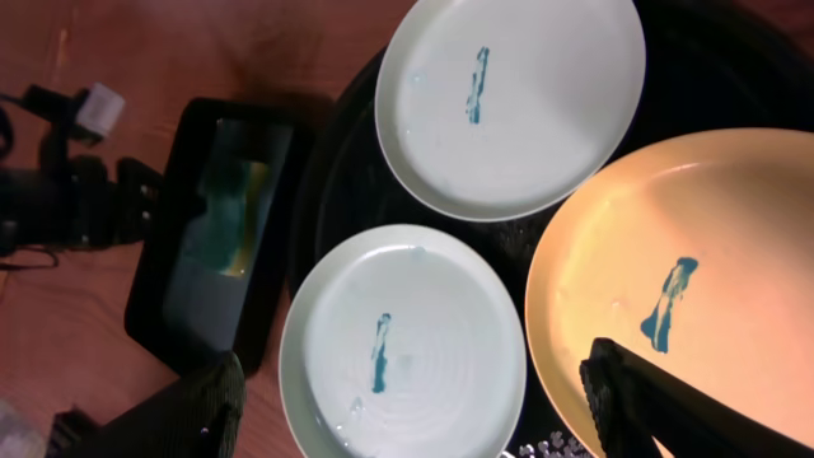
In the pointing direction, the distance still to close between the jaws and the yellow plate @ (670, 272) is 0.123 meters.
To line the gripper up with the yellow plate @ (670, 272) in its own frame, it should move 0.146 meters right and 0.045 meters down.
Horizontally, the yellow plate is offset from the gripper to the right.
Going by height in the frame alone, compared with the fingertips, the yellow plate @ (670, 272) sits higher.
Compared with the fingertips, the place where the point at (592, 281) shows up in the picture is higher.
